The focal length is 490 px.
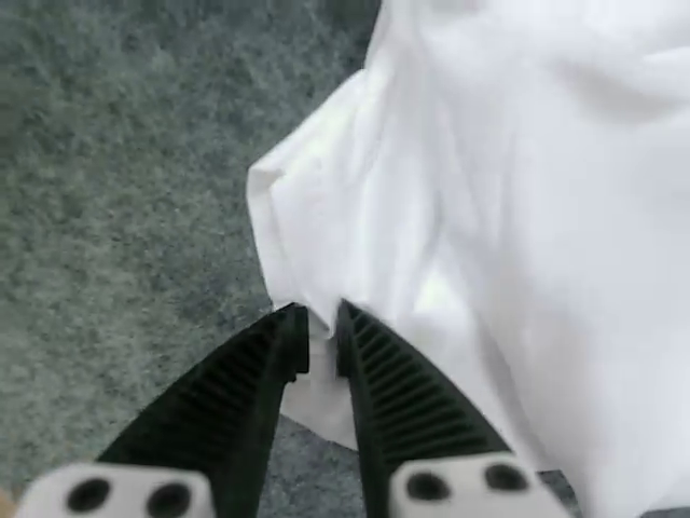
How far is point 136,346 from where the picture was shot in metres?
0.12

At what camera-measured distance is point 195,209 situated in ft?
0.35

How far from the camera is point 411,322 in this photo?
0.12 metres

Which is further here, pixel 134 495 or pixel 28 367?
pixel 28 367

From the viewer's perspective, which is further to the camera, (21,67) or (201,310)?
(201,310)

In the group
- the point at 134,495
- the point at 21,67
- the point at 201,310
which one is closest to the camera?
the point at 134,495

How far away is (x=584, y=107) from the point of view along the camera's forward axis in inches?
3.94

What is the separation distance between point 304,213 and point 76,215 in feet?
0.17

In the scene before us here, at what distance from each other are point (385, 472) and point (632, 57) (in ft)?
0.29

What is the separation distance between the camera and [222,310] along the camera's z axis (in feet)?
0.39

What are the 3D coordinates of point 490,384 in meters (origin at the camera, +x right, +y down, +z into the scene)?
(0.039, 0.034, 0.127)

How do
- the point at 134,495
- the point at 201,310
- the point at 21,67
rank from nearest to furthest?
the point at 134,495, the point at 21,67, the point at 201,310

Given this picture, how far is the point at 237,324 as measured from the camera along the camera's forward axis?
121mm

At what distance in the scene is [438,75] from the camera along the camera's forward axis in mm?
97

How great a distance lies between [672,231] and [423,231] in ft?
0.18

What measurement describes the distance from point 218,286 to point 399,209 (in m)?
0.05

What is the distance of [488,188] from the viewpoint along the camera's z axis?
0.11m

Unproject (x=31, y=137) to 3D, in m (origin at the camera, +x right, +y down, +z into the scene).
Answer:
(-0.063, -0.024, 0.101)

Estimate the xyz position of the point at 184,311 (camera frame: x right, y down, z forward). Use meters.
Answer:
(-0.037, 0.014, 0.119)

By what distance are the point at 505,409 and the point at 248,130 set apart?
95mm

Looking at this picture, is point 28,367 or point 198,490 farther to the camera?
point 28,367

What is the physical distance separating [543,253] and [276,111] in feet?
0.22

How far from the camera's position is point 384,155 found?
0.10m
